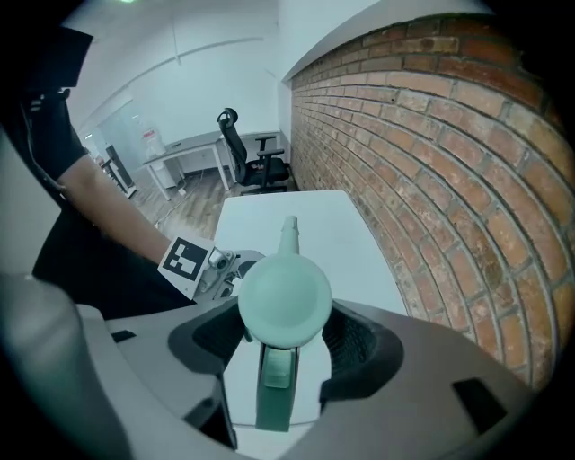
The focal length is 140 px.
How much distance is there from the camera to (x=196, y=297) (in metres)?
0.178

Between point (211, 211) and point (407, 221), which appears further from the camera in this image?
point (211, 211)

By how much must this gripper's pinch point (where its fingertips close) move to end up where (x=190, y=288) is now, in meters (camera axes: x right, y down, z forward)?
(-0.126, 0.025, 0.056)

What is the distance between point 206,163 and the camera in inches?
85.03

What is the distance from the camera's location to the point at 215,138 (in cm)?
142.6

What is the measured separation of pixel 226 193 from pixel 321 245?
6.009 ft

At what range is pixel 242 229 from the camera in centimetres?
49.1

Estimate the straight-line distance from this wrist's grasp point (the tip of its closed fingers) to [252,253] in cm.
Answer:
13.8

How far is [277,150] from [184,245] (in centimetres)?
115.5

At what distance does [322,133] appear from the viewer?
77.6 cm

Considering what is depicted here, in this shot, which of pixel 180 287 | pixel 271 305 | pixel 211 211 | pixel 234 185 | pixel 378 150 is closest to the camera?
pixel 271 305

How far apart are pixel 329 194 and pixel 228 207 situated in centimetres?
47.1

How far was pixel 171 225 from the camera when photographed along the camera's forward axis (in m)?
1.506

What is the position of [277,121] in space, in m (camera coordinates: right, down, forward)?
(-0.105, -1.715, 1.733)

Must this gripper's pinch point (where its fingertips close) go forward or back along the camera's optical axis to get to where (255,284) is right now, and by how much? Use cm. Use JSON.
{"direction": "back", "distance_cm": 4.4}

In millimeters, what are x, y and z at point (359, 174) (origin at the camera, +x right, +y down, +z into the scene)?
(318, -247, 500)

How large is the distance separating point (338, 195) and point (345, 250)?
0.307m

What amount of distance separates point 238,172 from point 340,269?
1349 millimetres

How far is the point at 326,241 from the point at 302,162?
49.65 inches

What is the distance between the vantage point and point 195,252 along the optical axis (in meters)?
0.179

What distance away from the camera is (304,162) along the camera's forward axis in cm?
134.3

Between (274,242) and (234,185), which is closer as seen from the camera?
(274,242)

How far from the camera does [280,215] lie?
0.534m

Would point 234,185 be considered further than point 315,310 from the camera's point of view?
Yes

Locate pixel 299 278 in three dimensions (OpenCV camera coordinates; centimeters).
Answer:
(0.8, 2.2, 6.4)

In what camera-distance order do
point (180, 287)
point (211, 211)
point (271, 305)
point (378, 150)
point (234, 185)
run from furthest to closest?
point (234, 185) → point (211, 211) → point (378, 150) → point (180, 287) → point (271, 305)

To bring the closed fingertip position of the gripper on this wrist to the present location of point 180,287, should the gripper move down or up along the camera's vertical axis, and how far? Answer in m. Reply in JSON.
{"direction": "down", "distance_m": 0.022}
